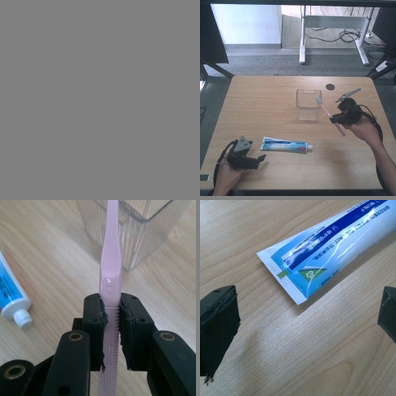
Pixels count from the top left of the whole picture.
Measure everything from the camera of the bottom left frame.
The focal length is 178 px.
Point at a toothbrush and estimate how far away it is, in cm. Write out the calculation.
Position in the image: (109, 282)
Opposite edges: (100, 297), (120, 298)
Size in pixels = √((120 − 100)² + (298 − 297)²) = 20 px
Actual size ≈ 1.0 cm
Distance from the camera = focal length × actual size ÷ size in pixels = 178 × 1.0 ÷ 20 = 8.9 cm
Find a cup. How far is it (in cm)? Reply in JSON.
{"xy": [138, 228], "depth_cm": 15.1}
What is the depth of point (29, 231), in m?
0.274
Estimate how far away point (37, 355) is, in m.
0.222
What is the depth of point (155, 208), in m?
0.244
